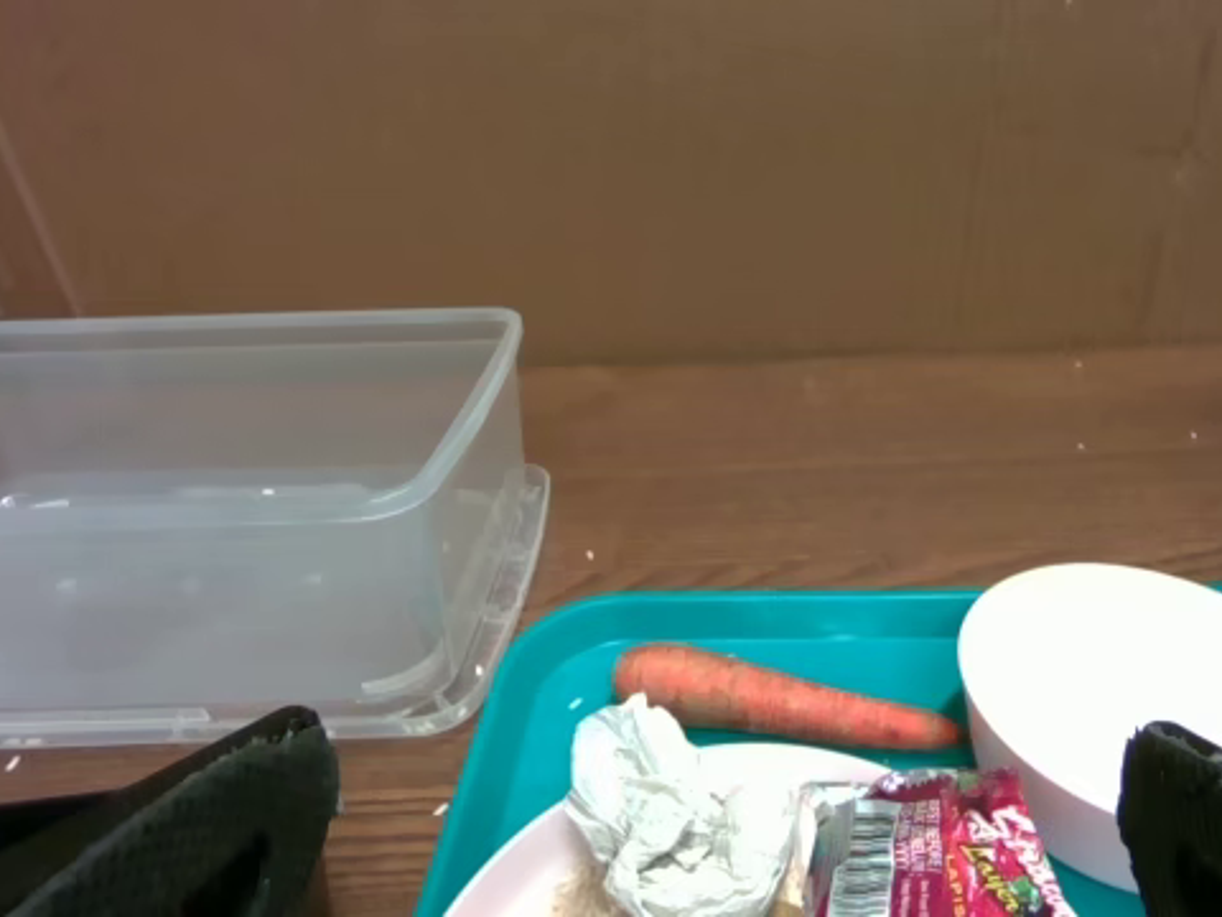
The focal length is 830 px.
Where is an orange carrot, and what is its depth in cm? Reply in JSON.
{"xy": [719, 691], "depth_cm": 29.6}
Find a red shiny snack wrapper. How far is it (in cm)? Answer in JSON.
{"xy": [927, 852], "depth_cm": 21.0}
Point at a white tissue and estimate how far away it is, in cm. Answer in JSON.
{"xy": [686, 836], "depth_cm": 22.5}
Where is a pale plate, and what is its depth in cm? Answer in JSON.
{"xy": [533, 864], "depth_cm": 24.9}
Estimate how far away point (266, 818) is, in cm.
8.2
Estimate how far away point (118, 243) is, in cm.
56.1
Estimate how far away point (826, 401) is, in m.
0.558
